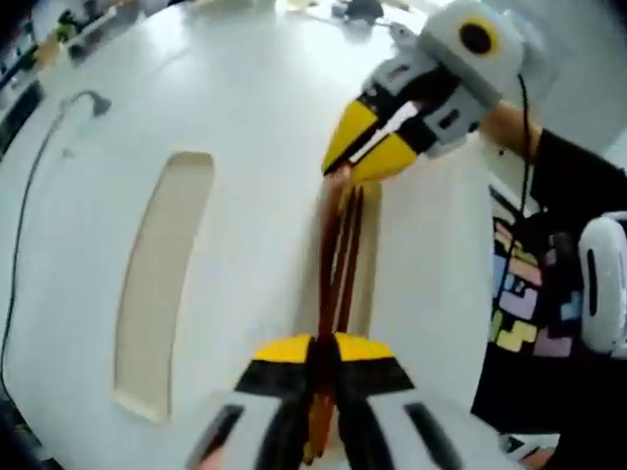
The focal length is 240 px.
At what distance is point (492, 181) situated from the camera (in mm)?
377

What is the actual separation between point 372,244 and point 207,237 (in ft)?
0.450

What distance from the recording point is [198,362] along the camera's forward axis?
14.0 centimetres

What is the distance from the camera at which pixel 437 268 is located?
19.8 centimetres

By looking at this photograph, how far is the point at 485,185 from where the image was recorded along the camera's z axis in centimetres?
25.8

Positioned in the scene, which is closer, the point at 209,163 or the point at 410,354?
the point at 410,354

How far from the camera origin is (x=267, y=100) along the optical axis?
0.251 m

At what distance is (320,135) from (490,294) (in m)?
0.258

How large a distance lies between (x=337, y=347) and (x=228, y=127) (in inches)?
9.32

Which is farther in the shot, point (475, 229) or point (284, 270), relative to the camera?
point (475, 229)

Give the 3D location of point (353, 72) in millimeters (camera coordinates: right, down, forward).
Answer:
(61, -264, 309)

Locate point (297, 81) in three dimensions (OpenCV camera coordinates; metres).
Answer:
(-0.025, -0.215, 0.276)

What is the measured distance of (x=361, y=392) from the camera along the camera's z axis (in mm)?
60

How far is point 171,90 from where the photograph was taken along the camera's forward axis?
0.803ft

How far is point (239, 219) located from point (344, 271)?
9.5cm

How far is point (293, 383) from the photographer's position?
0.223 feet

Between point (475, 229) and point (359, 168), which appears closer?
point (359, 168)
